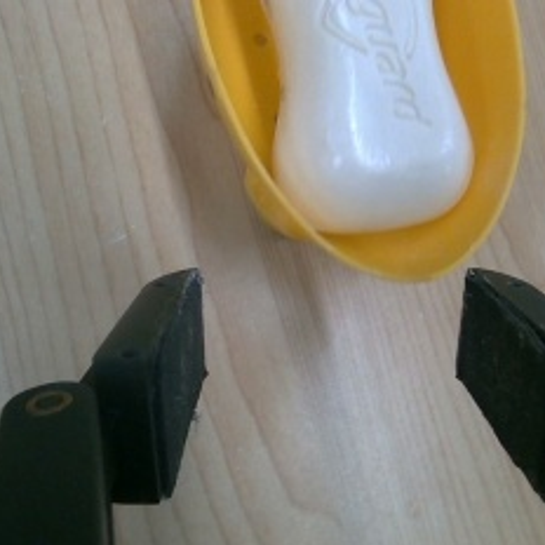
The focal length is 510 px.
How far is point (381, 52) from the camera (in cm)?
11.6
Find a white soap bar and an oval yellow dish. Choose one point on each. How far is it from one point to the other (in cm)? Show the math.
White soap bar: at (372, 146), depth: about 11.5 cm
Oval yellow dish: at (412, 252), depth: about 12.4 cm
Difference in the image plane: about 2.6 cm
Depth difference = 12.4 - 11.5 = 0.9 cm
Distance = sqrt(difference in the image plane^2 + depth difference^2) = sqrt(2.6^2 + 0.9^2) = 2.8 cm
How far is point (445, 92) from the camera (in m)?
0.12
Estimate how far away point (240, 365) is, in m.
0.16
